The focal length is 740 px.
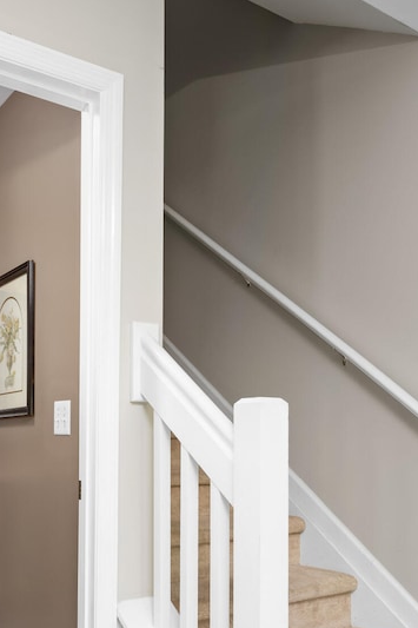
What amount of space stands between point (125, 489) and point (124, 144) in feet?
3.23

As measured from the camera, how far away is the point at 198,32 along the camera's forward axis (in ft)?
11.4

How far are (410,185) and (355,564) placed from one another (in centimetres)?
137

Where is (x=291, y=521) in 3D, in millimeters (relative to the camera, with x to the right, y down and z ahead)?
(323, 808, 2832)

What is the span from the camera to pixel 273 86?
335 cm

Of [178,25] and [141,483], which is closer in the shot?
[141,483]

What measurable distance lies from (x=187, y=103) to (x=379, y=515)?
232cm

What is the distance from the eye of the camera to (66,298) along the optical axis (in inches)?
99.6

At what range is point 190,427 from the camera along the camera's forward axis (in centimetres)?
189

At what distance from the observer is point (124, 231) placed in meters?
2.14

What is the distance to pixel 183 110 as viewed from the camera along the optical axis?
3964mm

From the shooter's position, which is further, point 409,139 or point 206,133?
point 206,133

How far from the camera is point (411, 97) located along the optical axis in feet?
9.05

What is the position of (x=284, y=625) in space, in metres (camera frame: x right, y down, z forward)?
(0.18, 0.71, 1.63)

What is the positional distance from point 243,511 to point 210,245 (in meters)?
1.96

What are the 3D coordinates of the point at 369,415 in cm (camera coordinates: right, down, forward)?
(58, 37, 272)

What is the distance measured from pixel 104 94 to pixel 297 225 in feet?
3.98

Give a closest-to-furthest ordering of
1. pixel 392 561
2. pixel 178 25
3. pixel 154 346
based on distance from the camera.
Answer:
pixel 154 346, pixel 392 561, pixel 178 25

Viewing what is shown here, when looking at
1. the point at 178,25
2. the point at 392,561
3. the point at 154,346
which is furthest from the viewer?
the point at 178,25

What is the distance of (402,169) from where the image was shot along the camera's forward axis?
9.04 feet

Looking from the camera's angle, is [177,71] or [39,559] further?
[177,71]

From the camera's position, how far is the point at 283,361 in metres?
3.12

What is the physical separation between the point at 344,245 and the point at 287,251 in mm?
300
